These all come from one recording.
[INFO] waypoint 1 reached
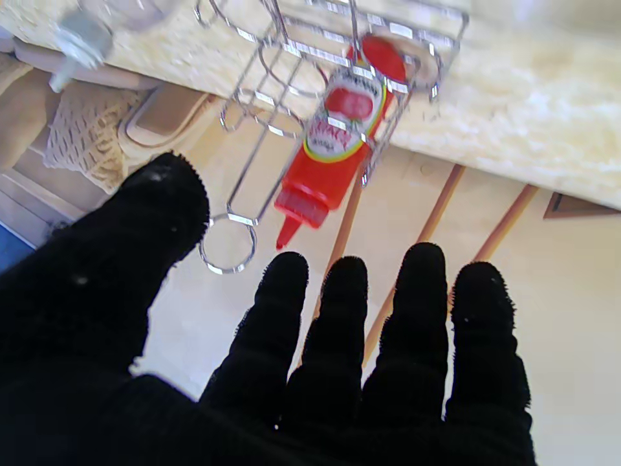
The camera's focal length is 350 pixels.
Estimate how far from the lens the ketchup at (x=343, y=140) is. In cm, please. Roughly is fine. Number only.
23
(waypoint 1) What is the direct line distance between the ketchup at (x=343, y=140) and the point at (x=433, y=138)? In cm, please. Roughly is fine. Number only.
14
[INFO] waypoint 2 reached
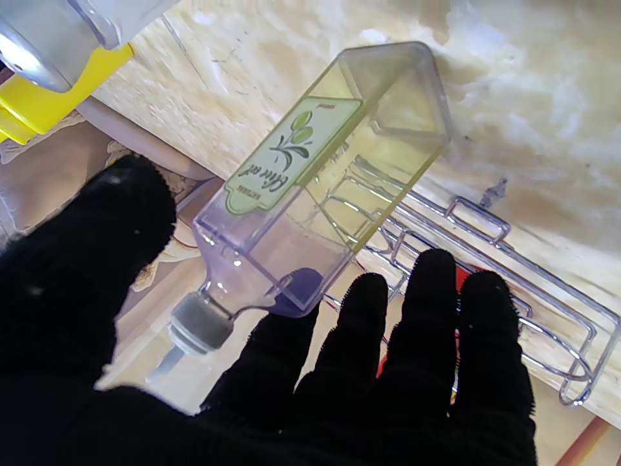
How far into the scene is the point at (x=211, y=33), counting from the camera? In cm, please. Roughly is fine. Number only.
20
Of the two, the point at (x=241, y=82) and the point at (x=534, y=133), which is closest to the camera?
point at (x=534, y=133)
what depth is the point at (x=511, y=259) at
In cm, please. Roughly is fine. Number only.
19
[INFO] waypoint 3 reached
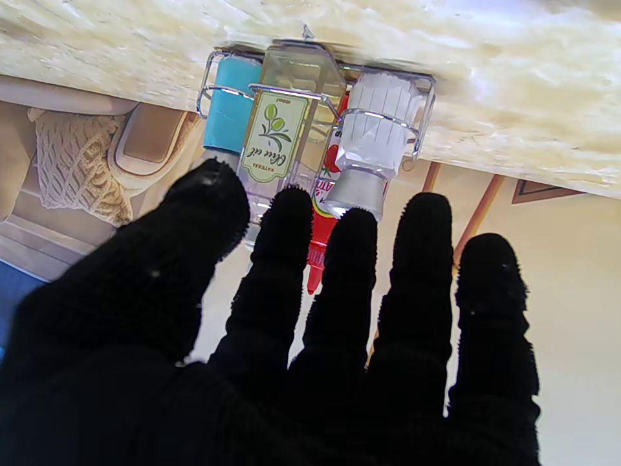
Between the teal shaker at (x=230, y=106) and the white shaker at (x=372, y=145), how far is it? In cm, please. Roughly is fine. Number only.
10
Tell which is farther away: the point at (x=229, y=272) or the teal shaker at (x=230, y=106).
point at (x=229, y=272)
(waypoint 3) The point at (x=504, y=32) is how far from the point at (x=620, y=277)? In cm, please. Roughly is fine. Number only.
31
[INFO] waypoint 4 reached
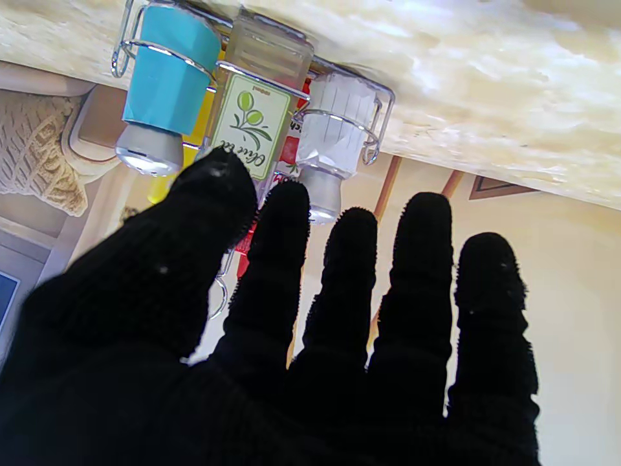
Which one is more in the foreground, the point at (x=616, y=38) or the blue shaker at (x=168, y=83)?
point at (x=616, y=38)
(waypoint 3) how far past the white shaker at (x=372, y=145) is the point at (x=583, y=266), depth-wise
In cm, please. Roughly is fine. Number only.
14
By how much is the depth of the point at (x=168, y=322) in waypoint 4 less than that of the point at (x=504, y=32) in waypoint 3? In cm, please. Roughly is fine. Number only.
9
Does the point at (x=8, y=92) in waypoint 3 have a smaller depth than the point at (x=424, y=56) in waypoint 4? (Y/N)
N.
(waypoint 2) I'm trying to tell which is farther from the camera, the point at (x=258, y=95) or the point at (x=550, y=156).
point at (x=258, y=95)
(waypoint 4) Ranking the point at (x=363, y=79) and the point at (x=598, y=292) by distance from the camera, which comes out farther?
point at (x=598, y=292)
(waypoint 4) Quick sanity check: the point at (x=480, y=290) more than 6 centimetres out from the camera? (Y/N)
Y.
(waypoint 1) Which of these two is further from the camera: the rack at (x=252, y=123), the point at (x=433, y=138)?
rack at (x=252, y=123)
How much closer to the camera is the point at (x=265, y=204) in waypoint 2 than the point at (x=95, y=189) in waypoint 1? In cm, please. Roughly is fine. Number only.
38
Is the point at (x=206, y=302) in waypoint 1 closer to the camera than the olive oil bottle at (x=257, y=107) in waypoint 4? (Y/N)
N.
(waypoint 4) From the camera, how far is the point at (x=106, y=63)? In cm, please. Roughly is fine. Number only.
38
